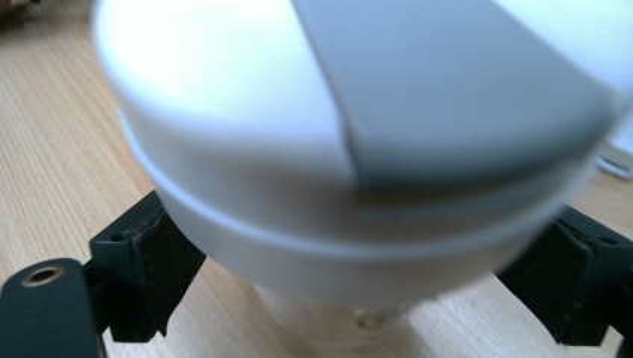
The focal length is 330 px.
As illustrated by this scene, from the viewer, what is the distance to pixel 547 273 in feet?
0.224

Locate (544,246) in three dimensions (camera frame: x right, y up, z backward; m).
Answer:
(0.049, -0.015, -0.069)

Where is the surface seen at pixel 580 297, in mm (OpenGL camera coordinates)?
(51, -23, -62)

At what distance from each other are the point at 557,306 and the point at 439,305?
0.225 ft

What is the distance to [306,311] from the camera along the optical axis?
0.420ft

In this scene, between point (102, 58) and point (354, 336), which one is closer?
point (354, 336)

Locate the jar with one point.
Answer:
(247, 149)

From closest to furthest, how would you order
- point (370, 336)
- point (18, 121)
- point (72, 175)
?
1. point (370, 336)
2. point (72, 175)
3. point (18, 121)

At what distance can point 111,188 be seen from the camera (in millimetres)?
170

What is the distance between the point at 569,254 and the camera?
0.063m

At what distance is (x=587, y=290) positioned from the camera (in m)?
0.062

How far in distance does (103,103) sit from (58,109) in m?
0.028

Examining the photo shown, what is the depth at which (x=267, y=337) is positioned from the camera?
124mm

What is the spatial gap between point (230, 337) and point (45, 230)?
0.356ft

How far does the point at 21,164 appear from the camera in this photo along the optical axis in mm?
181

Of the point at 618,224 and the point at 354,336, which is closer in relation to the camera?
the point at 354,336

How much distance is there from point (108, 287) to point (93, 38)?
28.3cm

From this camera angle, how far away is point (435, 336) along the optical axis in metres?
0.123
